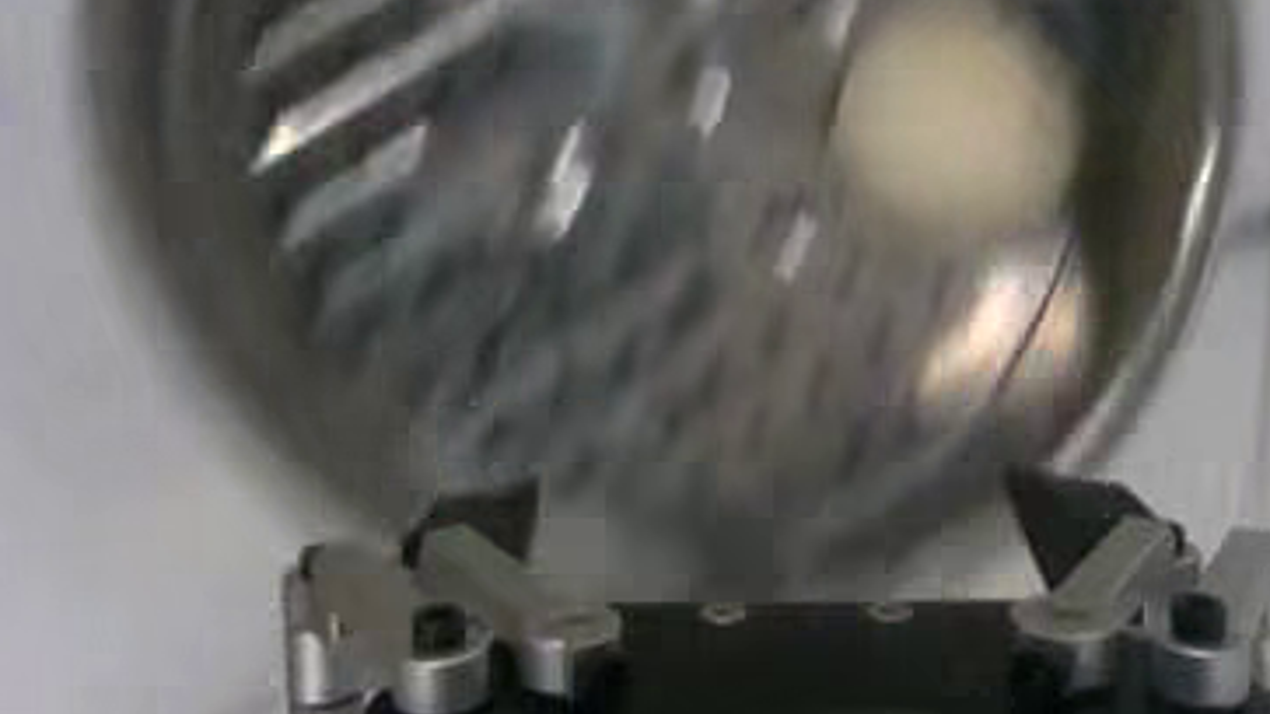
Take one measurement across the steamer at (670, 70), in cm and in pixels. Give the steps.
Actual size ≈ 27.7 cm
Edge pixels: (92, 70), (1236, 70)
Size in the image = 1236 − 92 = 1144 px
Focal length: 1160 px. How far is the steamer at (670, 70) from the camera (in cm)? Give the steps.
Depth = focal length × actual size ÷ size in the image = 1160 × 27.7 ÷ 1144 = 28.1 cm
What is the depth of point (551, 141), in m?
0.344
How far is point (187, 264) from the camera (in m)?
0.280
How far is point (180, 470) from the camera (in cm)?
45.3
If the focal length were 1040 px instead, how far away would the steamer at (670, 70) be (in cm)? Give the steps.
Depth = focal length × actual size ÷ size in the image = 1040 × 27.7 ÷ 1144 = 25.2 cm
